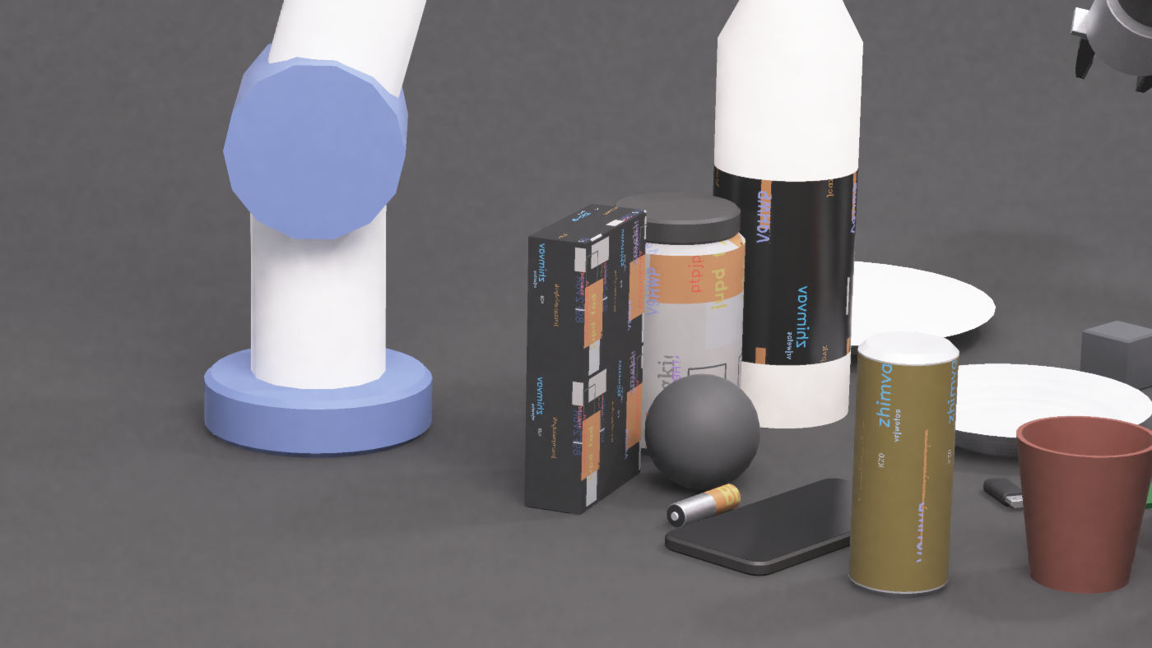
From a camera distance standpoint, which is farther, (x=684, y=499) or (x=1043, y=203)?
(x=1043, y=203)

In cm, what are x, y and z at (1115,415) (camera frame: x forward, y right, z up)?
(217.9, 32.9, -5.6)

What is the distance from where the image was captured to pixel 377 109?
81.10 inches

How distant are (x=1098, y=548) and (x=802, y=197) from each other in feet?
1.148

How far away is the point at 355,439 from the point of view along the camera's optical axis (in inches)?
82.83

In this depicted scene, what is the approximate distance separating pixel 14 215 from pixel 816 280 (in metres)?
0.767

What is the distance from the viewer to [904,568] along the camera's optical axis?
1.877m

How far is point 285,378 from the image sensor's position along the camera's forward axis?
6.965 ft

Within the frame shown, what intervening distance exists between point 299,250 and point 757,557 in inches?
14.11

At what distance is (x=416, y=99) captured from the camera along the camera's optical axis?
3.117 m

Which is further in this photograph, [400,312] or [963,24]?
[963,24]

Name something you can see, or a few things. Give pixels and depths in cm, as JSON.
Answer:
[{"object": "can", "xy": [903, 464], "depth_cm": 186.2}, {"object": "cup", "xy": [1083, 499], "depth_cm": 187.7}]

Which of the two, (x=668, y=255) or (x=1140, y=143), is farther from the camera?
(x=1140, y=143)

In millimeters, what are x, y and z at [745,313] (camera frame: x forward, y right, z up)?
(2169, 103, 6)

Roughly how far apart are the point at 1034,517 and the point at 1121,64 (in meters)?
0.675

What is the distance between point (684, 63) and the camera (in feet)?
10.807

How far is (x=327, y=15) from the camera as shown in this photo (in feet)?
6.770

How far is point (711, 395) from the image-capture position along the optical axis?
79.94 inches
